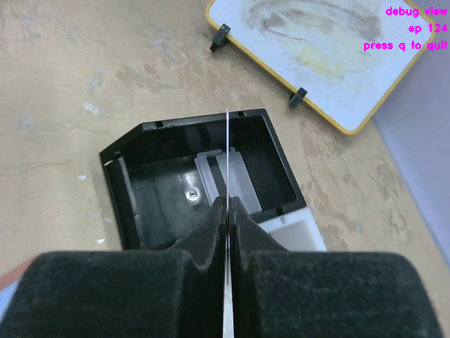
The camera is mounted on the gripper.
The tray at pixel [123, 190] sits 0.265 meters from the camera.
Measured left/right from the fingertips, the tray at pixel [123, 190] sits 0.101 meters left.
